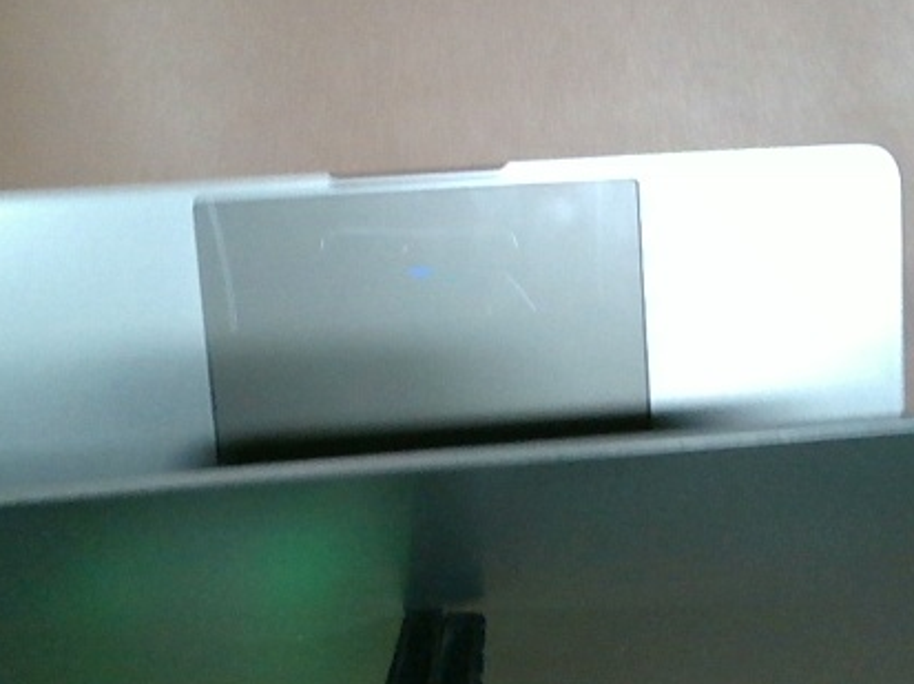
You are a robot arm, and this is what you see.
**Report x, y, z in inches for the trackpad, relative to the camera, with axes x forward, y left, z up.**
10.4, 0.9, 0.4

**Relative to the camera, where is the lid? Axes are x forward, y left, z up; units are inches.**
6.3, -2.6, -1.6

